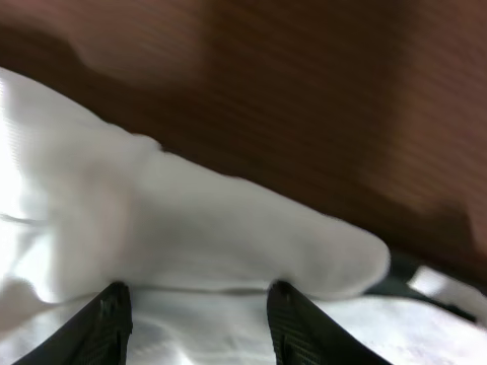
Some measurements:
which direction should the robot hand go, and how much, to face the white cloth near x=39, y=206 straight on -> You'd go 4.5 cm to the left and 2.5 cm up.
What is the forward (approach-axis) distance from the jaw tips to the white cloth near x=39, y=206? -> Still 1.0 cm.
